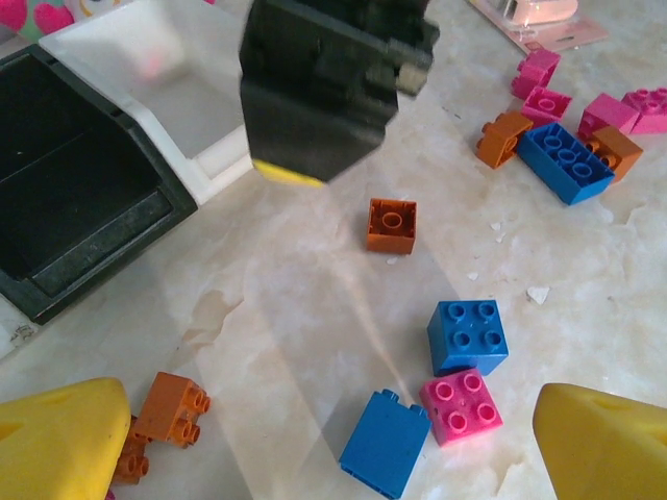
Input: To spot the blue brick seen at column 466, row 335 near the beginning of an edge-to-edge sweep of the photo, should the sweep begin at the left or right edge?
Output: right
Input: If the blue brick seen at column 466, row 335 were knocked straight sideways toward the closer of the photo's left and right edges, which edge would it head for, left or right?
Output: right
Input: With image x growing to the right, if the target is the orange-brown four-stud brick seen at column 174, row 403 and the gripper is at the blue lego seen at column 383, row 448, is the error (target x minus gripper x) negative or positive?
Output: negative
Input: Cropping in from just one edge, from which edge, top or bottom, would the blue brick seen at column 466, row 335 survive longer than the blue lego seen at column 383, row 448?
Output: bottom
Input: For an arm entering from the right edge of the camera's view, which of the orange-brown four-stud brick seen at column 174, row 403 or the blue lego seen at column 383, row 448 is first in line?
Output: the blue lego
